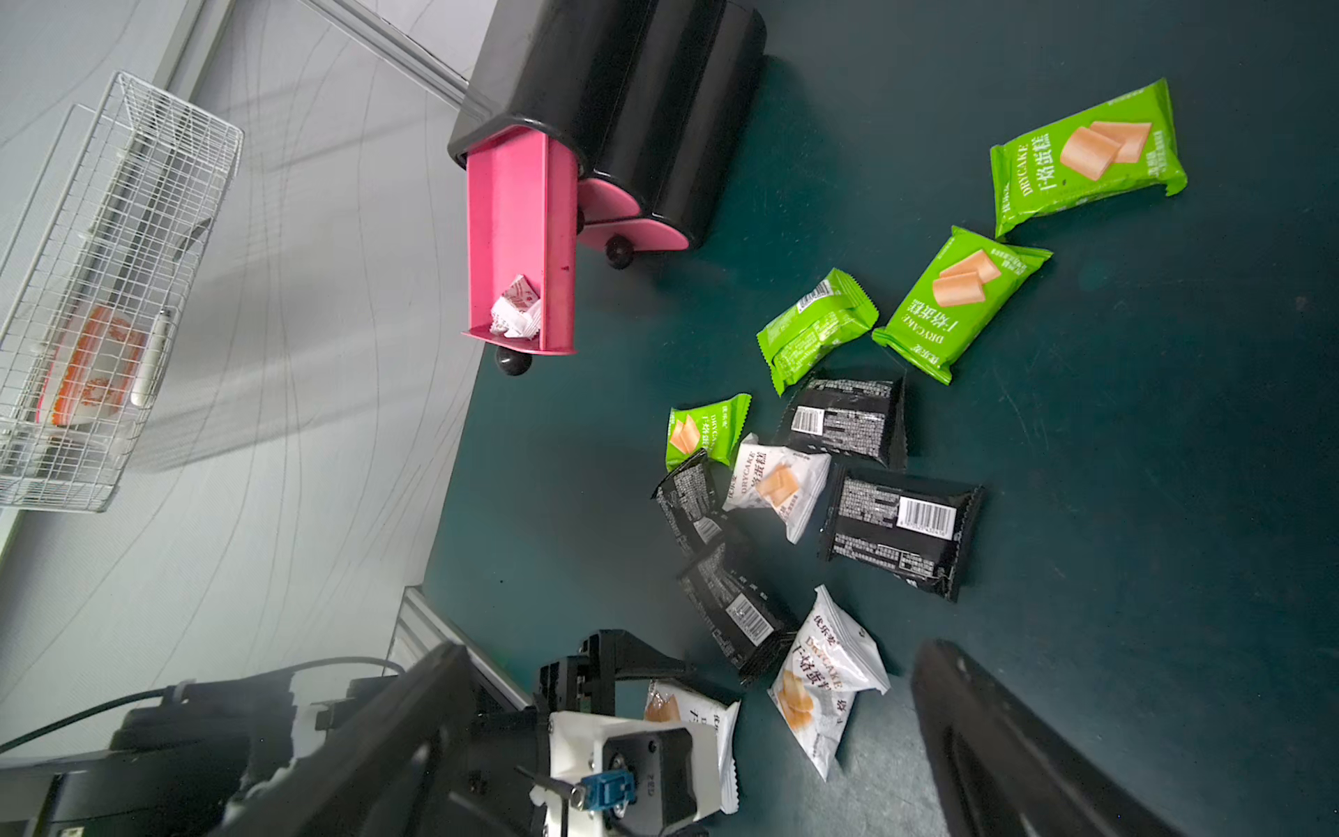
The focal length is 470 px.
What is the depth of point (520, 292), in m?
0.405
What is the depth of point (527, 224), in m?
0.410
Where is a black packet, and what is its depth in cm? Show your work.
Location: (899, 521)
Opposite edges: (829, 507), (968, 544)
Size in pixels = sqrt((968 - 829)^2 + (544 - 507)^2) = 144 px
Physical size ≈ 7.5 cm
Depth = focal length * physical size / size in pixels = 470 * 7.5 / 144 = 24.5 cm
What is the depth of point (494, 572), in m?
0.560
